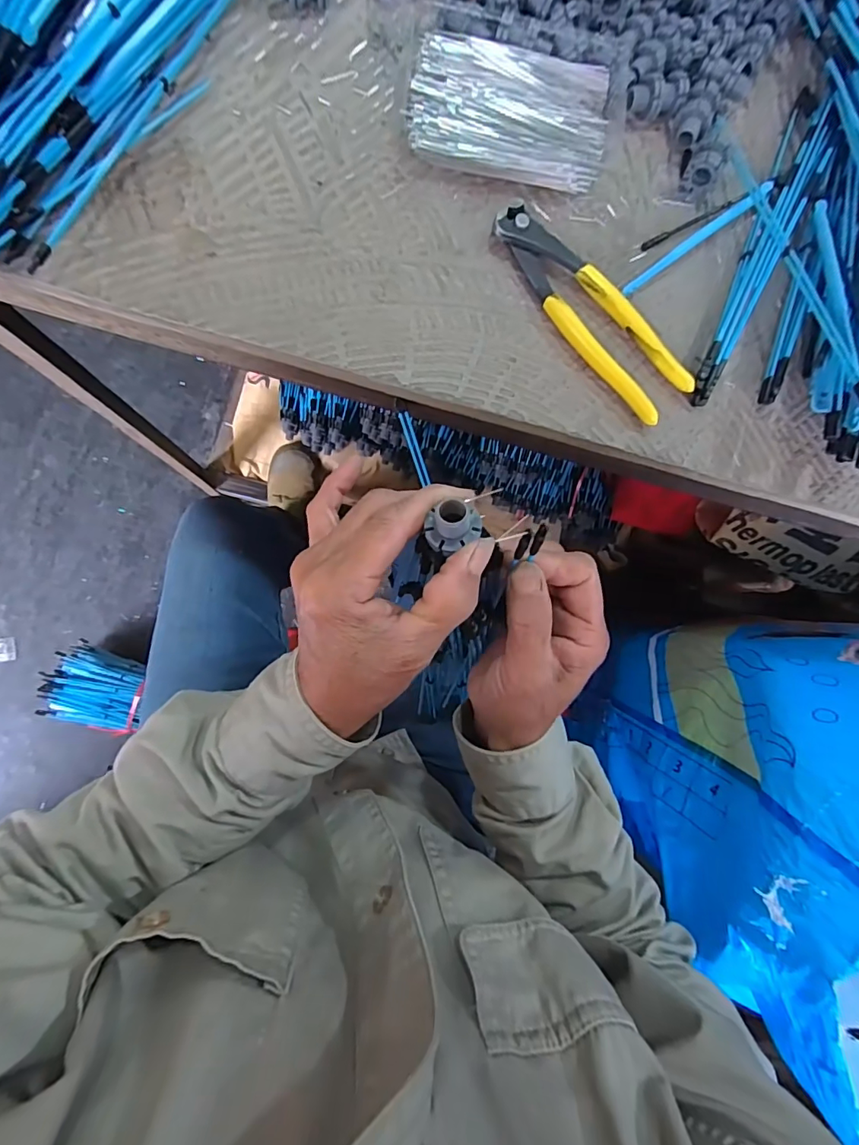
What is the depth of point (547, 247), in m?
0.316
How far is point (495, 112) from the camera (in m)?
0.323
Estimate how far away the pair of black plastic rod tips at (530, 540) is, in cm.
22.1
